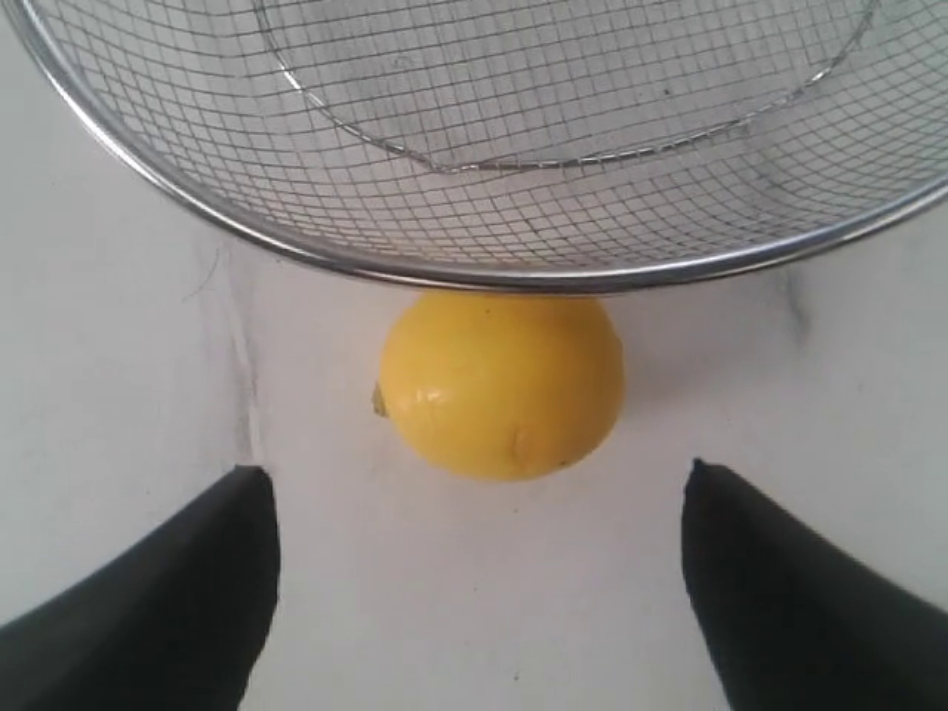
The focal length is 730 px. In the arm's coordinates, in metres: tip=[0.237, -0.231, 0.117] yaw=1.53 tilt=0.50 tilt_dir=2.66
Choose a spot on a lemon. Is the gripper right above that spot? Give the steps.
Lemon: pixel (501, 388)
Where the gripper would land: (399, 458)
Offset right in the picture: about 0.016 m
Offset up in the picture: about 0.022 m
Picture right, in the arm's axes = (cos(yaw), sin(yaw)) = (cos(1.53), sin(1.53)) = (0.041, 0.999)
Picture up, in the arm's axes = (-sin(yaw), cos(yaw)) = (-0.999, 0.041)
Move = offset right * picture right + offset up * picture up = 0.016 * (0.041, 0.999) + 0.022 * (-0.999, 0.041) = (-0.021, 0.017) m
Goal = tip + move = (0.237, -0.231) + (-0.021, 0.017) = (0.216, -0.214) m
Length of the move = sqrt((-0.021)^2 + 0.017^2) = 0.027 m
Lined up (within 0.02 m)? 0.027 >= 0.02, so no
